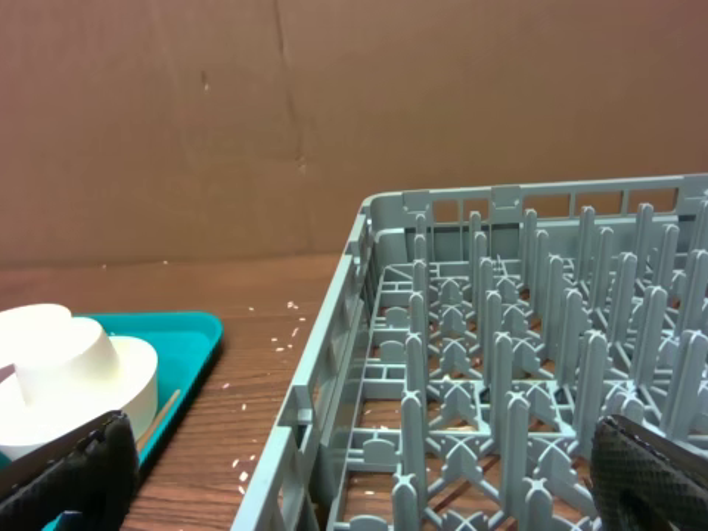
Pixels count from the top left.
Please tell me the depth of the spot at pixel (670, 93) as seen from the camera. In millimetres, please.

517 millimeters

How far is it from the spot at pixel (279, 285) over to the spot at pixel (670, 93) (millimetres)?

493 millimeters

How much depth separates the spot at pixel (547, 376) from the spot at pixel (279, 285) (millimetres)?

210 millimeters

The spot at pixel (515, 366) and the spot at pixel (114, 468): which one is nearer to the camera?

the spot at pixel (114, 468)

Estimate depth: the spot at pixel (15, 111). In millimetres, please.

611 millimeters

